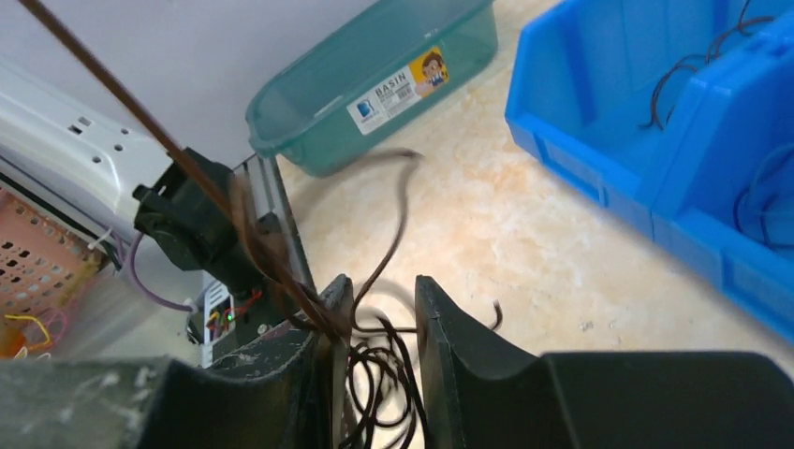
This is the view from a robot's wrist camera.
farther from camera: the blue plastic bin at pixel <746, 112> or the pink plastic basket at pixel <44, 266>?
the pink plastic basket

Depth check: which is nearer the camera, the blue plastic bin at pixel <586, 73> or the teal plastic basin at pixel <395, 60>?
the blue plastic bin

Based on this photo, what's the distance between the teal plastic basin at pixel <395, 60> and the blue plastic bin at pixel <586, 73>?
around 20.5 centimetres

